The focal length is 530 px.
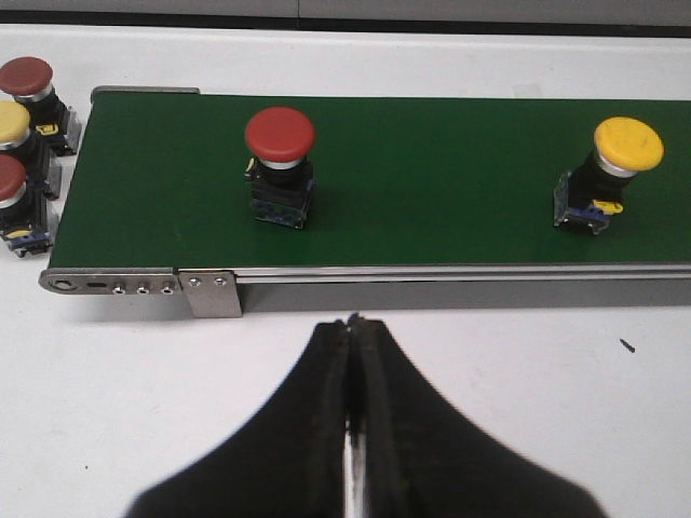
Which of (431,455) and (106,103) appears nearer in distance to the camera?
(431,455)

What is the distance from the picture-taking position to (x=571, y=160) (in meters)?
0.390

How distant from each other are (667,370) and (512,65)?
320 mm

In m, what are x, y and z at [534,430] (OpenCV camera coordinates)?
(0.125, 0.129, 0.354)

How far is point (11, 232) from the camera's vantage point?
36.2 centimetres

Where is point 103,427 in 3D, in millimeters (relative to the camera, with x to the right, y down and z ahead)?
(-153, 121, 336)

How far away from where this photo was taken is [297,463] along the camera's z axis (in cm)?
6.4

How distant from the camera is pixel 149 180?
35.6 cm

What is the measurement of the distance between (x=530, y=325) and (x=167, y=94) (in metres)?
0.320

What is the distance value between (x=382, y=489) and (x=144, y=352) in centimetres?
33.2

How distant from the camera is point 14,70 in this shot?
391 millimetres

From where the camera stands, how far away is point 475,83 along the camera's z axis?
526 mm

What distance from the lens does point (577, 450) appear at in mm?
349

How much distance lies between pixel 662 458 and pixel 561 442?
0.218 ft

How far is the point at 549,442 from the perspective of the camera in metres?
0.350

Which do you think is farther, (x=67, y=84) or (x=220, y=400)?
(x=67, y=84)

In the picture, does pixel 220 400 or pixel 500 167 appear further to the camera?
pixel 500 167

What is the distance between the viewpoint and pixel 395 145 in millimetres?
387

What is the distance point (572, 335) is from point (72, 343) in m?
0.354

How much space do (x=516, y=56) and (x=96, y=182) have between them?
422mm

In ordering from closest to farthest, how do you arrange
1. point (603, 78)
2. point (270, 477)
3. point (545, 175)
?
1. point (270, 477)
2. point (545, 175)
3. point (603, 78)

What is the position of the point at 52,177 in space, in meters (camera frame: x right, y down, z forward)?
(-0.228, -0.045, 0.414)

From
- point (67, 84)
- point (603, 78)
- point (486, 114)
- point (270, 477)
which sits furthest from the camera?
point (603, 78)
